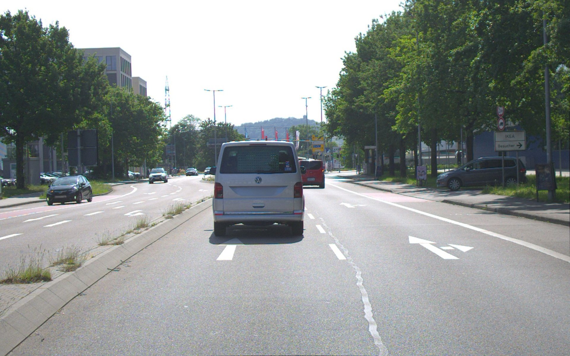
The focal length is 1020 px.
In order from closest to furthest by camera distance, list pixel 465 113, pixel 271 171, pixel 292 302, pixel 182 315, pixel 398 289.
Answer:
pixel 182 315
pixel 292 302
pixel 398 289
pixel 271 171
pixel 465 113

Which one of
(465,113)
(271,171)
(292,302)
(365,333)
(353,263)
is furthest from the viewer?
(465,113)

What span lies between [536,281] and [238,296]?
13.1 ft

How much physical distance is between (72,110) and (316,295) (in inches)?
2723

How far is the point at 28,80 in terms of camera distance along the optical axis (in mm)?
74488

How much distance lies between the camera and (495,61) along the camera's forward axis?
135 feet

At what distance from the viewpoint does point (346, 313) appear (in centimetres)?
1011

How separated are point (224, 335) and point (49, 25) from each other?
2786 inches

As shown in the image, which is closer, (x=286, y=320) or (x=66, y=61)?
(x=286, y=320)

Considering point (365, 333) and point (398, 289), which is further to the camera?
point (398, 289)

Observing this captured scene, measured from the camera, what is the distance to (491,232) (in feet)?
69.2

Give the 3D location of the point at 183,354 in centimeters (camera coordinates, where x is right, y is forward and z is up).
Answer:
(-78, 796, -140)

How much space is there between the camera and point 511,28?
39414 mm

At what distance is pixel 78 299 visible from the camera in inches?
424

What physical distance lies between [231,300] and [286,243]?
7.64 metres

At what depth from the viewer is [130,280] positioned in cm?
1287

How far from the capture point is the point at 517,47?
39220 mm

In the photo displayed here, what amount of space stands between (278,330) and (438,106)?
172 feet

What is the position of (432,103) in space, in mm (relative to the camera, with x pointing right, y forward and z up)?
(8943, 60952, 4232)

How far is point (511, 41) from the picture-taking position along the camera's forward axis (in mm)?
38028

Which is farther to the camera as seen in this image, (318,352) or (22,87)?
(22,87)

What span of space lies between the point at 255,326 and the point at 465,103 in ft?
169

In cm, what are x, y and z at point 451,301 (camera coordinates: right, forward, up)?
(183, 1106, -137)
